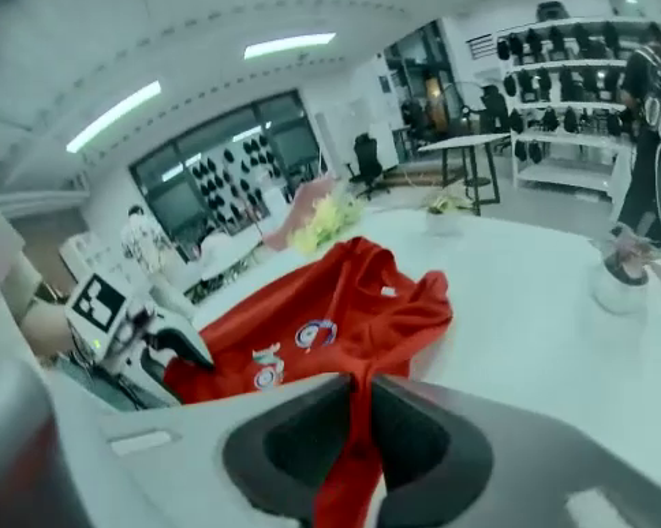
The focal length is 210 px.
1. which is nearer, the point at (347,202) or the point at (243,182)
The point at (347,202).
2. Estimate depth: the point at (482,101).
2.16 m.
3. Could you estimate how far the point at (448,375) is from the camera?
0.15 m.
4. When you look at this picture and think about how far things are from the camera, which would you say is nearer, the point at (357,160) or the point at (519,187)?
The point at (519,187).
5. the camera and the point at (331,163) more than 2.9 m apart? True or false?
True.
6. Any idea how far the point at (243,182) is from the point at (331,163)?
1.78 m.
